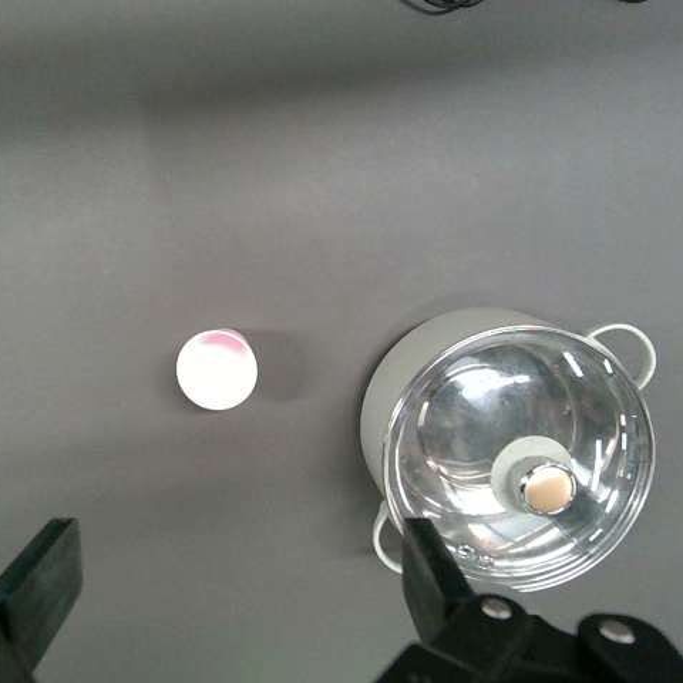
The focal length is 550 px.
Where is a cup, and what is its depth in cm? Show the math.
Pixel: (216, 372)
Opposite edges: (177, 369), (258, 369)
Size in the image = 258 - 177 = 81 px
Physical size ≈ 7.7 cm
Depth = focal length × physical size / size in the image = 550 × 7.7 / 81 = 52.3 cm
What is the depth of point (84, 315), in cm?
59.8
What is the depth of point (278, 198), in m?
0.58
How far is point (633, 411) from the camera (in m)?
0.49
